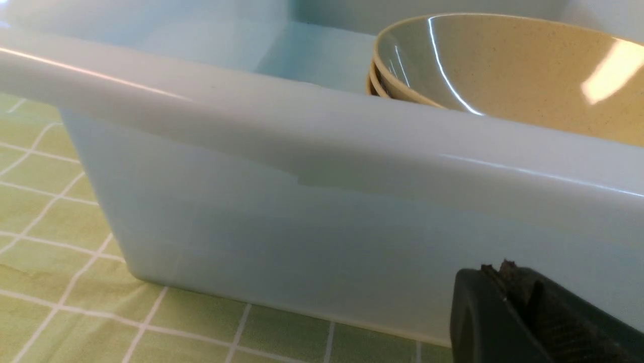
Question: Depth estimate for the spot at (629, 47), please. (Unit: mm)
Answer: The z-distance from the camera to the spot at (629, 47) is 324mm.

Question: Between the spot at (290, 60) and the spot at (452, 63), what's the distance (mm)?
Answer: As the crow flies, the spot at (290, 60) to the spot at (452, 63) is 222mm.

Question: what's the gap in depth from the spot at (140, 346) to the spot at (290, 60)
(Unit: mm)
Answer: How much farther the spot at (290, 60) is than the spot at (140, 346) from the camera: 293mm.

Question: i need the depth for the spot at (6, 271)
(Unit: mm)
Answer: The spot at (6, 271) has a depth from the camera of 246mm.

Question: What depth does the camera see the spot at (213, 101) at (mm)?
Answer: Relative to the camera, the spot at (213, 101) sits at a depth of 141mm.

Question: In this picture, how far from the camera is the spot at (452, 63) (mm)?
Answer: The spot at (452, 63) sits 344mm from the camera.

